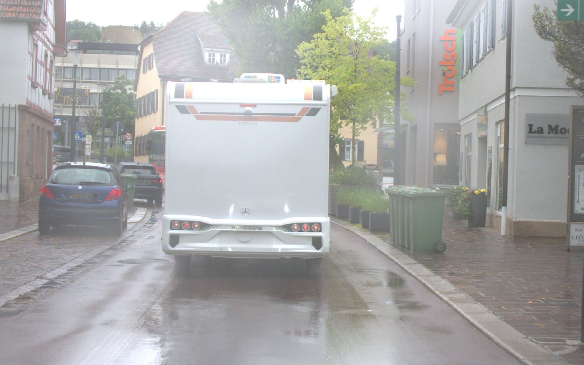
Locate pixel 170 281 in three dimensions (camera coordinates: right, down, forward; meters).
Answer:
(-1.54, 1.31, 13.42)

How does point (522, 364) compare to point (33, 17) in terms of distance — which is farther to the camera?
point (33, 17)

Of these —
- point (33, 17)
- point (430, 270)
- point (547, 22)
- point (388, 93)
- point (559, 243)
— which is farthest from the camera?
point (33, 17)

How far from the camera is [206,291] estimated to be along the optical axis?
13.4 m

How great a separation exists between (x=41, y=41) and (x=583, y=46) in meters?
21.7

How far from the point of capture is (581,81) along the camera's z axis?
2132 cm

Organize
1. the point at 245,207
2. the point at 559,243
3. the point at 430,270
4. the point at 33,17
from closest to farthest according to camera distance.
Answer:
the point at 245,207 → the point at 430,270 → the point at 559,243 → the point at 33,17

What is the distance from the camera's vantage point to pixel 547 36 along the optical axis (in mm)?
21369

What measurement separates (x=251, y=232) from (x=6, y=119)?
21.7 meters

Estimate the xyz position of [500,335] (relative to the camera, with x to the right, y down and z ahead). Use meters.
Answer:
(1.88, 1.39, 9.31)

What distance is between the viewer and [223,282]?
44.4ft

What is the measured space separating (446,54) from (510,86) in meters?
15.0

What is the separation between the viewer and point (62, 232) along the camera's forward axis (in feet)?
70.4

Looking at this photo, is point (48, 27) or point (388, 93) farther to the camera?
point (48, 27)

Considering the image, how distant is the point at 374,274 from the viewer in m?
14.8

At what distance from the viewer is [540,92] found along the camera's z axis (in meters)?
21.4

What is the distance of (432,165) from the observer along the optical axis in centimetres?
3831

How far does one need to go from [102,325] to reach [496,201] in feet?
55.0

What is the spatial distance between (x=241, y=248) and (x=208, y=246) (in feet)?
1.44

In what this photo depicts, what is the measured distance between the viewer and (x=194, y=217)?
1358 centimetres

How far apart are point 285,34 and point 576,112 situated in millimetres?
17438

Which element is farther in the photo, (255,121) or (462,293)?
(255,121)

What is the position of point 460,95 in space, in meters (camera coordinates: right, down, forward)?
(6.25, -3.06, 38.31)
